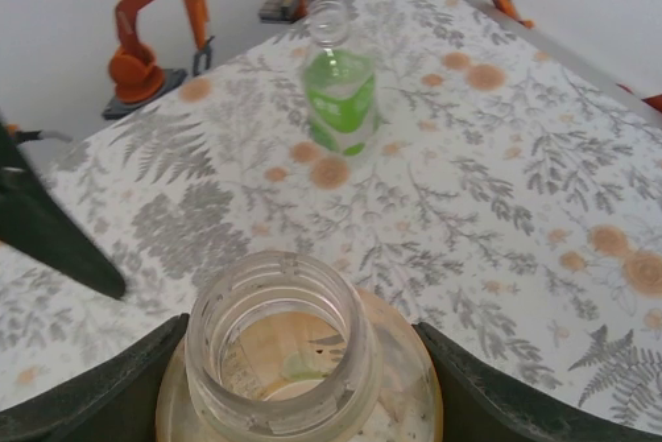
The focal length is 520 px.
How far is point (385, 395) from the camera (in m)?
0.111
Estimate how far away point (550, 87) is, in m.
0.535
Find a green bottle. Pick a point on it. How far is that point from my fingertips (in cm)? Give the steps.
Where the fingertips would meet: pixel (301, 331), depth ≈ 14.9 cm
Green bottle: pixel (338, 74), depth ≈ 43.2 cm
Forward = object depth - fingertip depth = 43.2 - 14.9 = 28.3 cm
Right of the fingertips ≈ 2.8 cm
Down from the fingertips ≈ -17.8 cm
Distance = sqrt(forward^2 + right^2 + down^2) = sqrt(28.3^2 + 2.8^2 + (-17.8)^2) = 33.5 cm
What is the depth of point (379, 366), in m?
0.111
